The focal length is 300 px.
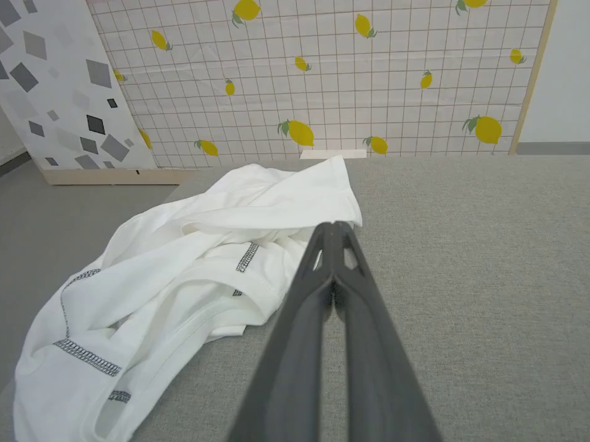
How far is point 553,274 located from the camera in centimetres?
23.6

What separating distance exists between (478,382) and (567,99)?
1.20 meters

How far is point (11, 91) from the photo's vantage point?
1.08m

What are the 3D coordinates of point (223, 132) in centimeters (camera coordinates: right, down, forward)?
(-24.0, -30.2, 103.4)

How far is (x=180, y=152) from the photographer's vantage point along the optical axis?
111.8cm

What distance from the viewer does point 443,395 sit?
0.629 ft

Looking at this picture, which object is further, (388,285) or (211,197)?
(211,197)

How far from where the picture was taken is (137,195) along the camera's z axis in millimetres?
1212

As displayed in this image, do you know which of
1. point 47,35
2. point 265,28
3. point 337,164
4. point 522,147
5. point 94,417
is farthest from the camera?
point 522,147

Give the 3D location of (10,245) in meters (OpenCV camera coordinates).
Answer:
(-0.956, 0.081, 1.070)

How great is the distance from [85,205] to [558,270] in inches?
55.73

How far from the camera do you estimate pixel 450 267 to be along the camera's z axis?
10.28 inches

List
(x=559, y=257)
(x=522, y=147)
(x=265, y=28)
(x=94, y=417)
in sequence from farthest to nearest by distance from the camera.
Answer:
(x=522, y=147) > (x=265, y=28) > (x=559, y=257) > (x=94, y=417)

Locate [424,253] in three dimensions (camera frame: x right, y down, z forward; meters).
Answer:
(0.124, 0.031, 0.279)

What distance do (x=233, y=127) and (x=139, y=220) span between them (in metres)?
0.76

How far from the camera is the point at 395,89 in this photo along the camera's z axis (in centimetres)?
83.8

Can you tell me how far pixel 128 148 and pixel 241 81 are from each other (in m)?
0.53

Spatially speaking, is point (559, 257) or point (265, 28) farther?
point (265, 28)

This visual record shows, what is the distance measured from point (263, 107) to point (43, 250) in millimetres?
848

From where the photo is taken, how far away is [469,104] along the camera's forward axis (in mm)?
816

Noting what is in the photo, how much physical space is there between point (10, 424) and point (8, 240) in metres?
1.15

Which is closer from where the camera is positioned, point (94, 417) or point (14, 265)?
point (94, 417)

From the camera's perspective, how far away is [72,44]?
3.070 feet
